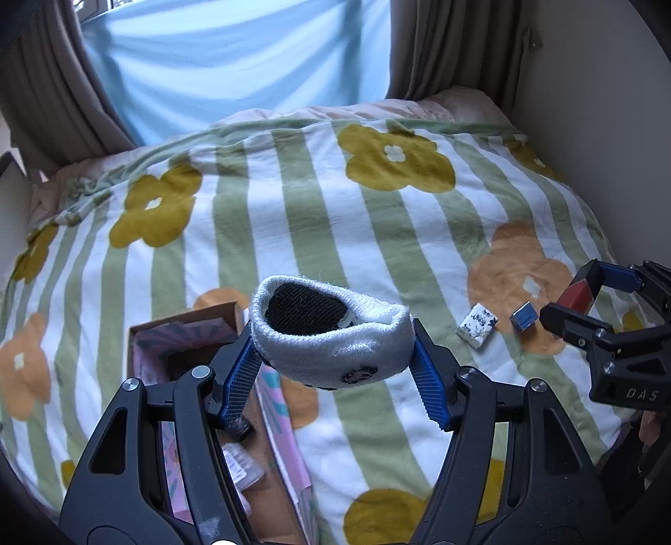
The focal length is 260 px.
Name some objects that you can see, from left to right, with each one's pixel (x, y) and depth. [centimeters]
1. small black object: [241, 428]; 25.3 cm
2. striped floral blanket: [462, 226]; 43.2 cm
3. white patterned small box: [480, 322]; 34.2 cm
4. small blue box: [522, 319]; 32.5 cm

